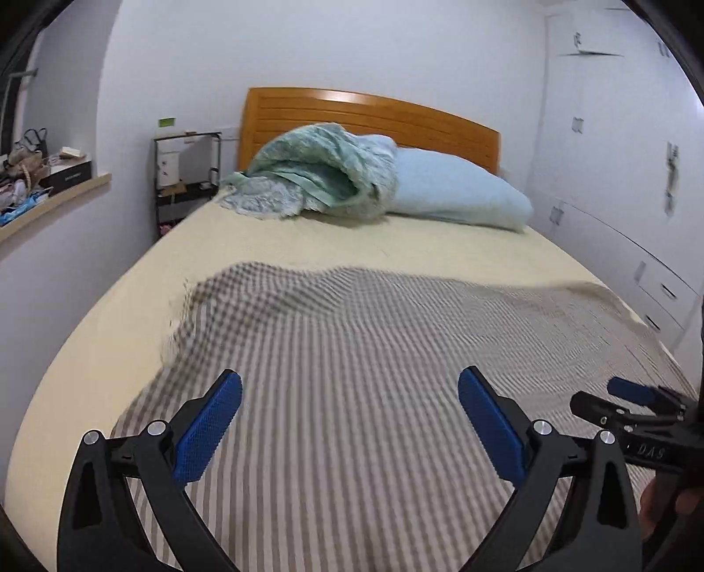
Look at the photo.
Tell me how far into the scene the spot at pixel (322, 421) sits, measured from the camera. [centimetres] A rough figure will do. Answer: It's roughly 27cm from the lens.
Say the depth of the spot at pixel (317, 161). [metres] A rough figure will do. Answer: About 0.79m from the camera.
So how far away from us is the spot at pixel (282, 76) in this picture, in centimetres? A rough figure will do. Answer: The depth is 123cm.
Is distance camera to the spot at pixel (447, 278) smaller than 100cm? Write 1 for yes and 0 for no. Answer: 1
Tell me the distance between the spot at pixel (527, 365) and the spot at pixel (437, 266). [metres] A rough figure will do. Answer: My estimate is 0.37m.
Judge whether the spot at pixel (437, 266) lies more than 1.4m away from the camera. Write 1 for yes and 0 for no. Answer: 0
